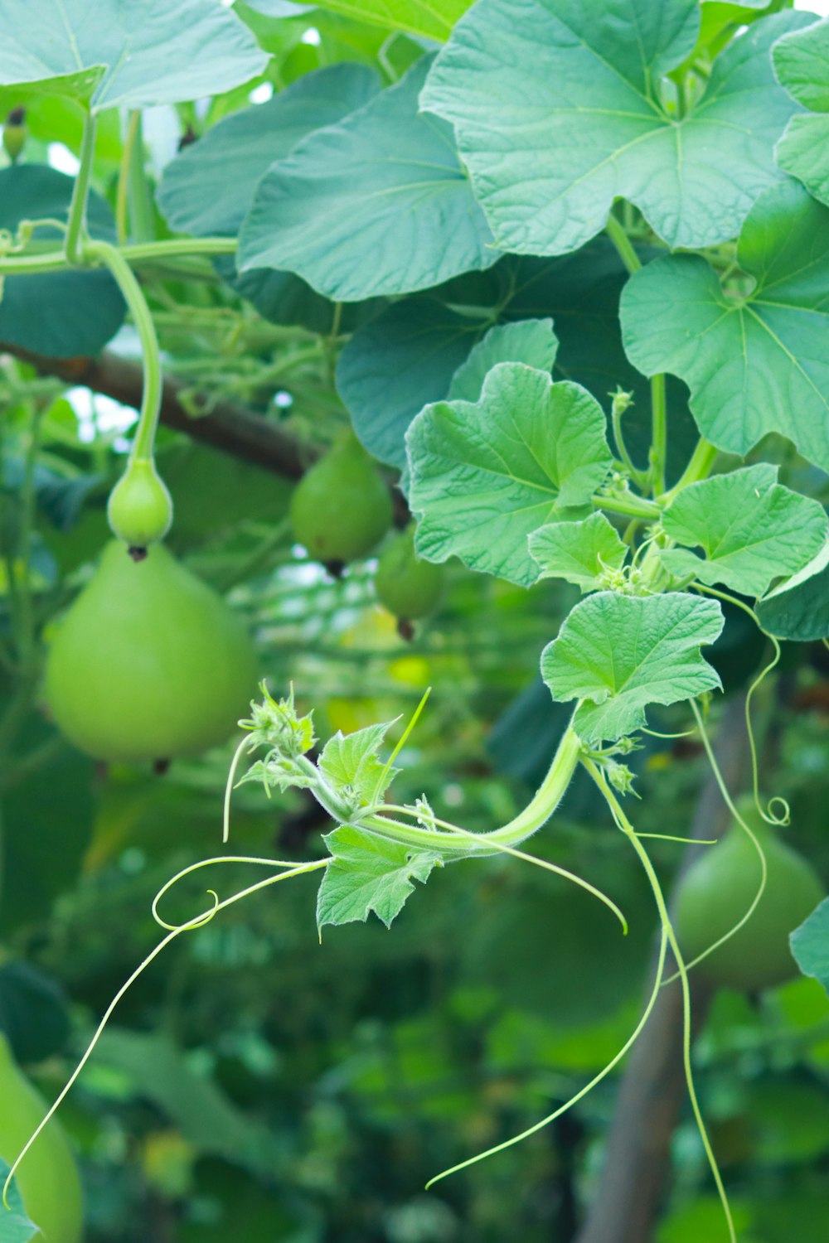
Input: For this image, determine the depth of point column 622, row 660. Report lengths in cm. A rough figure will do.
Output: 80 cm
Input: For this image, determine the depth of the gourd stem at column 147, row 345. Report lengths in cm. A rough figure will do.
Output: 100 cm
Input: For this image, determine the depth of the green leaf at column 370, row 204. Report lengths in cm. A rough figure will do.
Output: 104 cm
Input: For this image, determine the depth of the small unripe gourd at column 148, row 663. Report lengths in cm. A rough figure will do.
Output: 126 cm
Input: For this image, determine the depth of point column 473, row 320. Report lengths in cm. A rough figure will do.
Output: 110 cm
Input: For this image, determine the depth of point column 23, row 321. Report lengths in cm. A rough figure will do.
Output: 119 cm
